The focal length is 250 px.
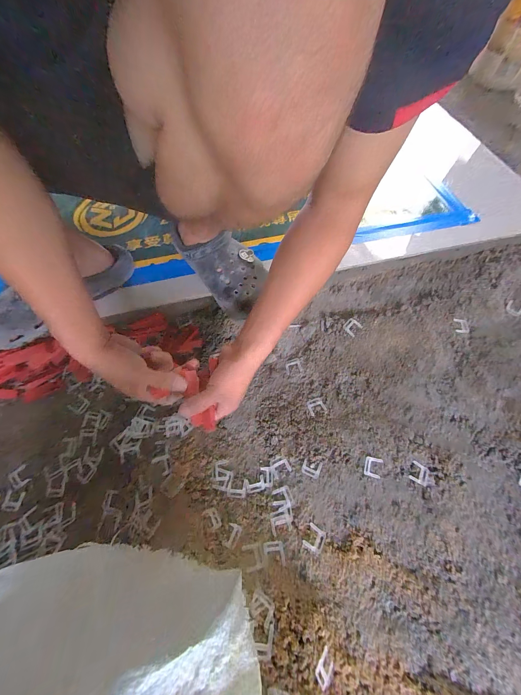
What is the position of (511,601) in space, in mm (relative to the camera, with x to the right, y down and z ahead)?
(359, 362, 363)

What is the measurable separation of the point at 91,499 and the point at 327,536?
389mm

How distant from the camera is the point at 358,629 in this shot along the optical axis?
0.34m

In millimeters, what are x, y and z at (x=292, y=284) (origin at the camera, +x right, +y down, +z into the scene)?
(43, -86, 345)

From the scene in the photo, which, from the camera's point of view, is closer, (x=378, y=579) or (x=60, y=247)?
(x=60, y=247)

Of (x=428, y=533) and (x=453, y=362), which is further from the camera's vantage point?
(x=453, y=362)

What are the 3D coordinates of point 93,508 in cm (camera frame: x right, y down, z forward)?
(-27.3, 26.4, 41.6)

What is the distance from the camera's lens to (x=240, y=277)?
454mm

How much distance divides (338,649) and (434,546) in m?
0.20

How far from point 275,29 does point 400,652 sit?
603 millimetres

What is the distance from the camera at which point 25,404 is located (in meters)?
0.48

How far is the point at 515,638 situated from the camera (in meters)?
0.35

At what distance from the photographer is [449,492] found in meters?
0.42

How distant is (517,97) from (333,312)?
51.74 inches

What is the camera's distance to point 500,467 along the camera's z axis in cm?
44.0

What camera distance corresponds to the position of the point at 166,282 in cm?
51.5

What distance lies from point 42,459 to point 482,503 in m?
0.76

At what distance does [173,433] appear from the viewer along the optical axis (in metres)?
0.47

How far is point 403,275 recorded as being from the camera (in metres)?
0.57

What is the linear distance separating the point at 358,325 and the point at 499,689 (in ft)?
1.75

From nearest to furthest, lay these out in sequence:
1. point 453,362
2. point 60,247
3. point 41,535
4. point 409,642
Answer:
point 60,247 < point 409,642 < point 41,535 < point 453,362

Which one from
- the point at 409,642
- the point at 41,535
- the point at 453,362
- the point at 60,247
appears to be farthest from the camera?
the point at 453,362

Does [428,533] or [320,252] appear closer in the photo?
[320,252]
